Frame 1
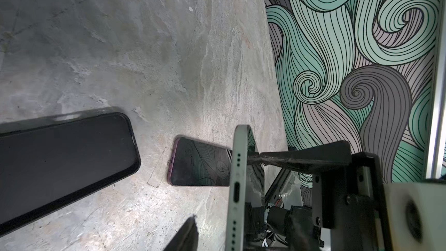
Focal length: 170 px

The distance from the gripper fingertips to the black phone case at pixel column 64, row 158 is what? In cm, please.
19
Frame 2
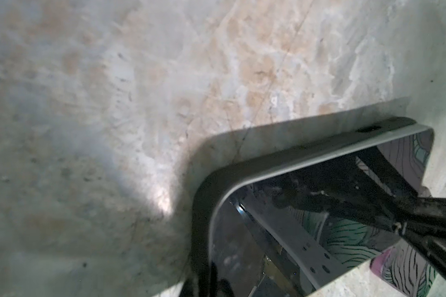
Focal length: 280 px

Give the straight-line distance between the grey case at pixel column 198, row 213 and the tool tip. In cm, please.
3
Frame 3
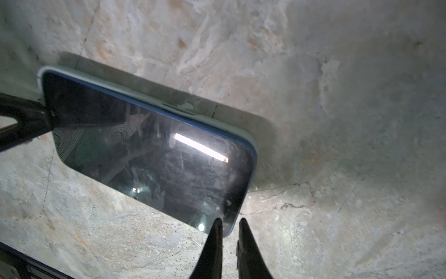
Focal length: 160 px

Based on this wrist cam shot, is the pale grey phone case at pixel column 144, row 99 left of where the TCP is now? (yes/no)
yes
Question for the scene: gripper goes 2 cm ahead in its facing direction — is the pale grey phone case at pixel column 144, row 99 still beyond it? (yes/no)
yes
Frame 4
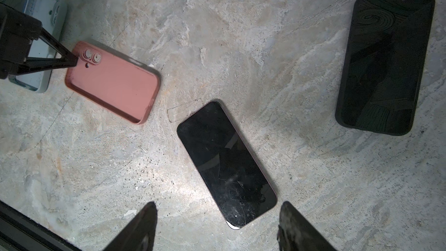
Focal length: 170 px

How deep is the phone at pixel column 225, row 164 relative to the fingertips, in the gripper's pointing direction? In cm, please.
10
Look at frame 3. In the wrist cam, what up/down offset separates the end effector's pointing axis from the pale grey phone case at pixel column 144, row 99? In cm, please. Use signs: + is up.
6
